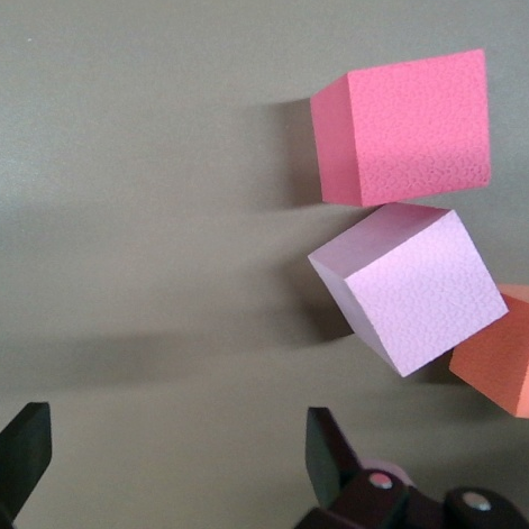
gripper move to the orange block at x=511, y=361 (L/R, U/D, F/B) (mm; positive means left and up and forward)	[-172, 5, 66]
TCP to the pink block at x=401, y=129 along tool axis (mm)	38
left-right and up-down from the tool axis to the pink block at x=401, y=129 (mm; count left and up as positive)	[-96, 119]
